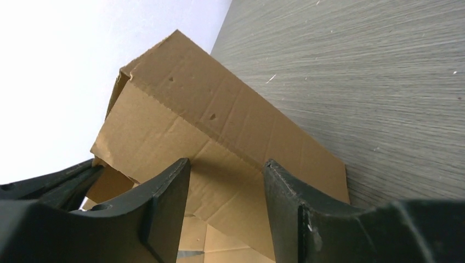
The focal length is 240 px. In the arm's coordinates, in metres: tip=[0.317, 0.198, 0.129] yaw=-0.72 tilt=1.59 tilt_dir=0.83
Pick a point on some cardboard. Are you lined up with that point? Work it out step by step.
Cardboard: pixel (188, 112)
Where the gripper would land if lowered straight down: (224, 163)
Error right in the image ≈ 0.014 m (as if seen from straight overhead; perspective puts the point's pixel left of the landing spot)
Error up in the image ≈ 0.013 m
Image right, in the arm's axes = (cos(yaw), sin(yaw)) = (cos(-0.72), sin(-0.72)) = (0.752, -0.659)
Image up, in the arm's axes = (-sin(yaw), cos(yaw)) = (0.659, 0.752)
Move = error right × image right + error up × image up = 0.014 × (0.752, -0.659) + 0.013 × (0.659, 0.752) = (0.019, 0.001) m
Target = tip + move = (0.317, 0.198) + (0.019, 0.001) = (0.336, 0.199) m
Distance to move = √(0.019² + 0.001²) = 0.019 m
Lined up (within 0.02 m)? 0.019 < 0.02, so yes
